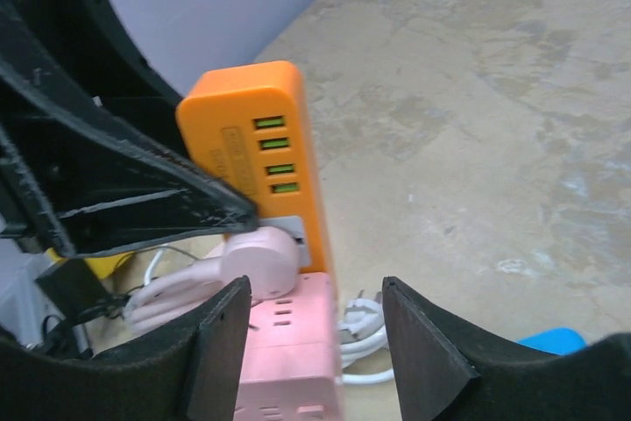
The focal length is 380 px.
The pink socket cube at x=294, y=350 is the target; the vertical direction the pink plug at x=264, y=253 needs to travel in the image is down.
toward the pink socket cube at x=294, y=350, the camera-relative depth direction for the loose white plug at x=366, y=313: closer
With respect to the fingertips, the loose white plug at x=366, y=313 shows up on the right side of the frame.
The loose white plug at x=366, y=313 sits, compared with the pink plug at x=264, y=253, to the right in the photo.
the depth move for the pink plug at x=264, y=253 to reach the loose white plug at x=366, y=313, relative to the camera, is farther
